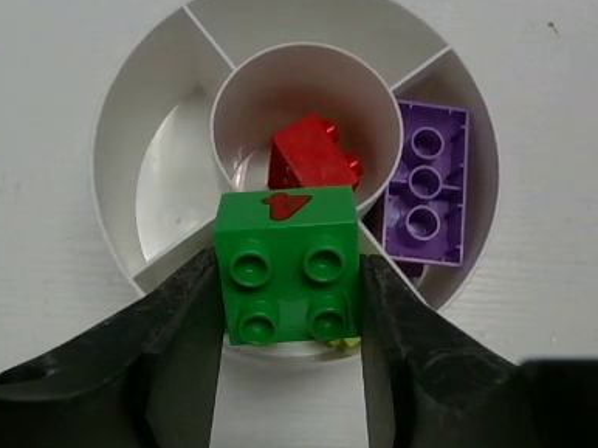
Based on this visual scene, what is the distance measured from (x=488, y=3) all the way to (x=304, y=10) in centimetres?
15.5

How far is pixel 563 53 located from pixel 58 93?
11.05 inches

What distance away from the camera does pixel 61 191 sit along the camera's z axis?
0.304m

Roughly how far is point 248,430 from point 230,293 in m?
0.168

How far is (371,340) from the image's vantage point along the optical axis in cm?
11.5

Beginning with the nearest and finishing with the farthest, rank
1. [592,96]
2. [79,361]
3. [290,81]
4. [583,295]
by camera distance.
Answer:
[79,361]
[290,81]
[583,295]
[592,96]

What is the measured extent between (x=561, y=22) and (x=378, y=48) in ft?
0.536

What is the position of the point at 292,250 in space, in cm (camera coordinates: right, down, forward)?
(-0.1, 0.6, 13.6)

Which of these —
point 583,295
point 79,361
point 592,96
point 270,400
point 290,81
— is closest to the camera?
point 79,361

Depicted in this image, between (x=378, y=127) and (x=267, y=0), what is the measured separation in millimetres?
74

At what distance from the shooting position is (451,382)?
0.236 ft

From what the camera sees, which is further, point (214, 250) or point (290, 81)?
point (290, 81)

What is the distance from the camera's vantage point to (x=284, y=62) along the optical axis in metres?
0.206

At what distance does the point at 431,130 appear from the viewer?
236 millimetres

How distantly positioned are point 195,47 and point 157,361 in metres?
0.186

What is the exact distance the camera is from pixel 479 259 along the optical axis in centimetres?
21.5

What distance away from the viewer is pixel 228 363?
0.960 feet

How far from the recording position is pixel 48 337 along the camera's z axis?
0.950 feet

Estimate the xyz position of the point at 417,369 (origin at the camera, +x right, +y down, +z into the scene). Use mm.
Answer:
(15, 19, 78)

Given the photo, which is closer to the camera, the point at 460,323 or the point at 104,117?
the point at 104,117

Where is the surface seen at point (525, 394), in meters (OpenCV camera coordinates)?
(0.015, 0.011, 0.039)

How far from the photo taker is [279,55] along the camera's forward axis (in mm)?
201

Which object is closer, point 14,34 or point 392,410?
point 392,410
